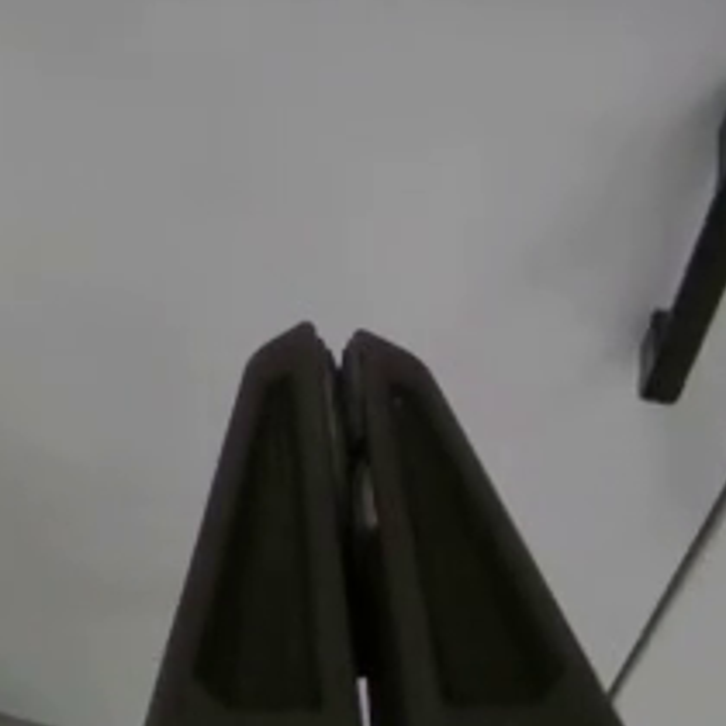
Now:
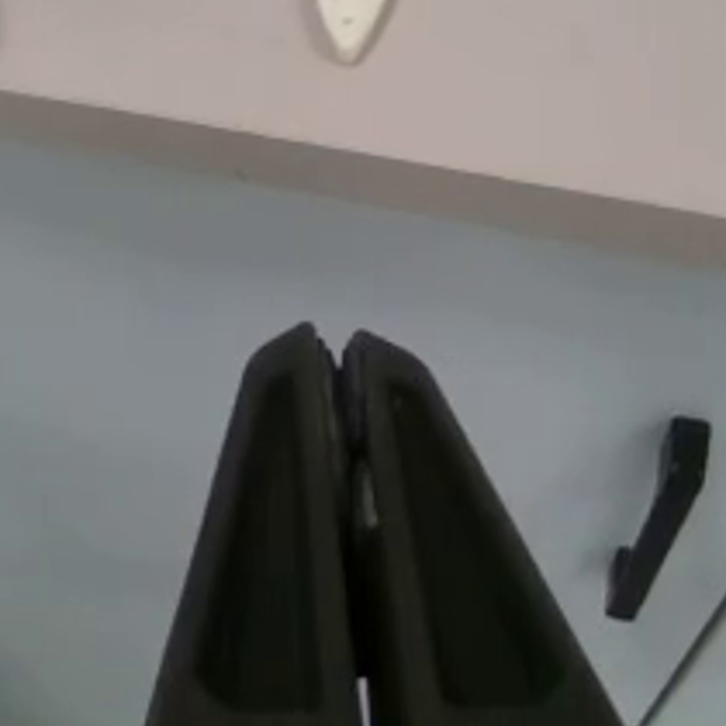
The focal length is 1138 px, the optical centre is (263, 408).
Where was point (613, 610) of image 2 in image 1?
[649, 391]
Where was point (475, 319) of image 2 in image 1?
out of view
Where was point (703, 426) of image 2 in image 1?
out of view
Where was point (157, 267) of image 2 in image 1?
out of view
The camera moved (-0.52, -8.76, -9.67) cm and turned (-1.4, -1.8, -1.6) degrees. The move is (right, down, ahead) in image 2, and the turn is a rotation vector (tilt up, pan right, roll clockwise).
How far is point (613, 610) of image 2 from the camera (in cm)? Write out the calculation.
Same point in image 1: (649, 391)
Lens distortion: small
Without the rotation = (649, 391) rotated by (1.4, 1.8, 1.6) degrees = (690, 374)
Shift in y = 374 - 610 = -236 px
Pixels from centre = 374 - 408 = -34 px
Depth = (focal length * move down - pixels from centre * move ahead) / shift = (1138 * (-8.76) - (-34) * (-9.67)) / (-236) = (-9968.88 - 328.78) / (-236) = -10297.66 / (-236) = 43.6 cm
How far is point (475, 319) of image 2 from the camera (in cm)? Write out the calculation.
Same point in image 1: out of view, so can't triangulate
Depth: about 35.1 cm
